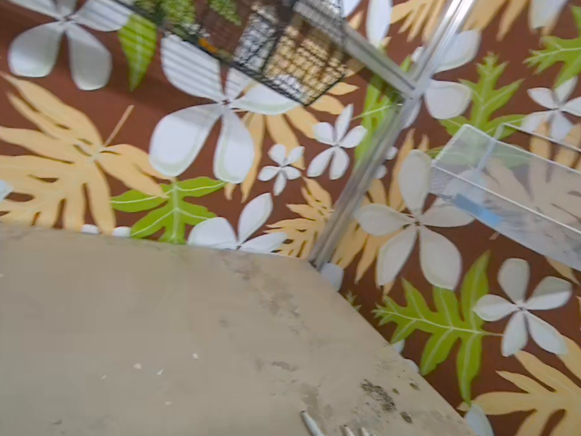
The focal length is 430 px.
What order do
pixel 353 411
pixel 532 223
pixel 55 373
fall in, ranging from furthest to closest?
1. pixel 532 223
2. pixel 353 411
3. pixel 55 373

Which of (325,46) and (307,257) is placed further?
(307,257)

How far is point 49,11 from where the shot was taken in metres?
0.47

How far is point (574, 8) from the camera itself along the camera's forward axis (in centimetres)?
70.5

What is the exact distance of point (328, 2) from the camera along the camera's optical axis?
2.192 ft

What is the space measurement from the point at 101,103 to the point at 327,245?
21.75 inches

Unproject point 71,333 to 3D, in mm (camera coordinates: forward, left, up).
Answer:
(410, 211, -105)

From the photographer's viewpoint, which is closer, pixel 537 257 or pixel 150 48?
pixel 150 48

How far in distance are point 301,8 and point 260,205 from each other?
32.2 cm

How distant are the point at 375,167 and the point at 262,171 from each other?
0.27 meters

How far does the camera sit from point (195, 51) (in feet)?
1.93

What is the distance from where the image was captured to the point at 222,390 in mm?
443

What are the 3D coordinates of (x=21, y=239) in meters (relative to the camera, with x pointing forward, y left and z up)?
(0.493, 0.310, -0.025)

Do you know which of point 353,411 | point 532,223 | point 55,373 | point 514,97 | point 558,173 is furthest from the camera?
point 514,97

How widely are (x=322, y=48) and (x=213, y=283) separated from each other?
0.38m

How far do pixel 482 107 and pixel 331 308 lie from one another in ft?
1.42

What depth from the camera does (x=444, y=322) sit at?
77.7cm

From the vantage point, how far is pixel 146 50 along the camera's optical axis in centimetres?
54.8

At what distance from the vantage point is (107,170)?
0.59m

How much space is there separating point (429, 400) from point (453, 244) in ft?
0.88

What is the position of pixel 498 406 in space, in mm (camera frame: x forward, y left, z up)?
(695, -341, -290)

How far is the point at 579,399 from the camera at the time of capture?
623 mm

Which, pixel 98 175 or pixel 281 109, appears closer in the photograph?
pixel 98 175
